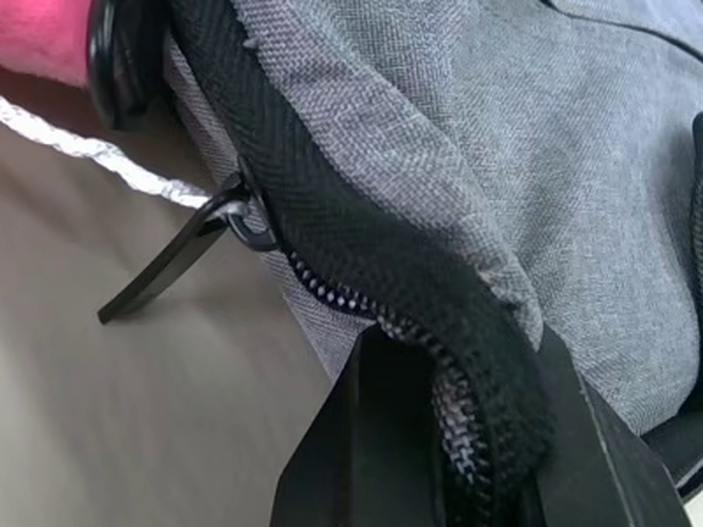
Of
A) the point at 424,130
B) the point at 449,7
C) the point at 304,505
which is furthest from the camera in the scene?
the point at 449,7

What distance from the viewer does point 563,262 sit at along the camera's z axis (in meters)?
0.113

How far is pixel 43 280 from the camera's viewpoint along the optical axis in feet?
0.346

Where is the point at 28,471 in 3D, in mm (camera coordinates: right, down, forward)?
(-42, 27, 92)

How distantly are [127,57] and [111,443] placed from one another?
0.178ft

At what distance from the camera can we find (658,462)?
0.064 meters

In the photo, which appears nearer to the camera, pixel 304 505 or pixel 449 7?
pixel 304 505

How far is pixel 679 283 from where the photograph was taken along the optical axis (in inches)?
5.77

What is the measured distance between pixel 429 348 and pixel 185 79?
0.061m

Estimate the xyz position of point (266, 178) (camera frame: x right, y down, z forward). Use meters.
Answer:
(-0.010, -0.010, 0.084)

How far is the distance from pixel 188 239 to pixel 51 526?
4.2cm

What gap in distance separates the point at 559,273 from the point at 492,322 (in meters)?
0.048

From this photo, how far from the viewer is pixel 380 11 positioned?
0.349 ft

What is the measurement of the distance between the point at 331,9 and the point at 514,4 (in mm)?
56

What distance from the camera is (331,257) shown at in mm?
75

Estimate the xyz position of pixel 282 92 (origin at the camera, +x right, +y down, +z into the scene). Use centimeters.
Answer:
(-0.9, -2.2, 8.8)

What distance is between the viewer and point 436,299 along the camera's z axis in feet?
0.225

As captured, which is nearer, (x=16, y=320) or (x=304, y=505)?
(x=304, y=505)

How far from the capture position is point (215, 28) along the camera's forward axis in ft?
0.301

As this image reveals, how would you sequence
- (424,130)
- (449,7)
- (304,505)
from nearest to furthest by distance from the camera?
(304,505)
(424,130)
(449,7)

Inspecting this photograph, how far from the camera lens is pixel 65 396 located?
0.327 ft

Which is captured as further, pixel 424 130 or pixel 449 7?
pixel 449 7

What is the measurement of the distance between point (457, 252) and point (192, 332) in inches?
2.10
